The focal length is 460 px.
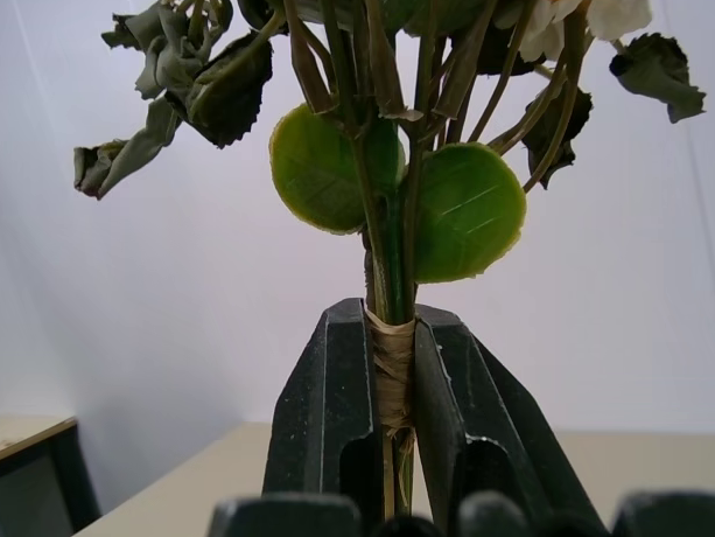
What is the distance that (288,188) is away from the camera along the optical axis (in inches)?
3.37

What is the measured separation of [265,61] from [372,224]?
4.5 centimetres

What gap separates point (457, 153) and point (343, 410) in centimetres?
5.1

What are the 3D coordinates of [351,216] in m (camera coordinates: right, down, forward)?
(-0.001, -0.010, 0.085)

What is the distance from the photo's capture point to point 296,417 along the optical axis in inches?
2.51

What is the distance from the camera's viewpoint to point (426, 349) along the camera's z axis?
81 millimetres

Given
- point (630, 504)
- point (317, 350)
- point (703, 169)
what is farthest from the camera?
point (703, 169)

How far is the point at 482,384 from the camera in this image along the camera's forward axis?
6.9cm

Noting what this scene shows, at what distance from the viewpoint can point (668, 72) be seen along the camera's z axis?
10.9 cm

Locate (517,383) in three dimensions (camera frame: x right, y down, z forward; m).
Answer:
(0.025, 0.018, 0.071)

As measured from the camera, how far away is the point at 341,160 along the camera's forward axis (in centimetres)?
8.3

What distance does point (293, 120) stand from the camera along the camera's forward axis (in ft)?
0.277

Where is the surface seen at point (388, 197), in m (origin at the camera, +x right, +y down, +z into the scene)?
(0.006, -0.013, 0.082)

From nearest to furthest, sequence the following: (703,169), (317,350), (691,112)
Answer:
(317,350), (691,112), (703,169)

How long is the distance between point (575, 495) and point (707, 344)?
1.807 feet

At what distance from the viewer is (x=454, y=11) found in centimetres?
7.7

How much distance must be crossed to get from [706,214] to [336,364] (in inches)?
21.29

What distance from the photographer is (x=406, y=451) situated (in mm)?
89

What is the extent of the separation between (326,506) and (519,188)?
0.065m

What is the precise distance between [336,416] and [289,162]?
0.047m

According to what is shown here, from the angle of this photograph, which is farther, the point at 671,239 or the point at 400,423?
the point at 671,239

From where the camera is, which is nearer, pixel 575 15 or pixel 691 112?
pixel 575 15

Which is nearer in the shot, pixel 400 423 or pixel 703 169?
pixel 400 423
